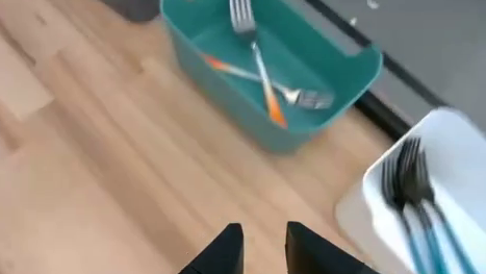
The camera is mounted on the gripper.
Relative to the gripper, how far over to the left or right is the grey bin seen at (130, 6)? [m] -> 0.138 m to the left
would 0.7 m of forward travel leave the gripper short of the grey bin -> no
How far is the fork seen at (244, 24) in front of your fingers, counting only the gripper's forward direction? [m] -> 0.332 m
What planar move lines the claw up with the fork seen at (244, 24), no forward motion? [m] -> 0.002 m to the left, then 0.084 m up
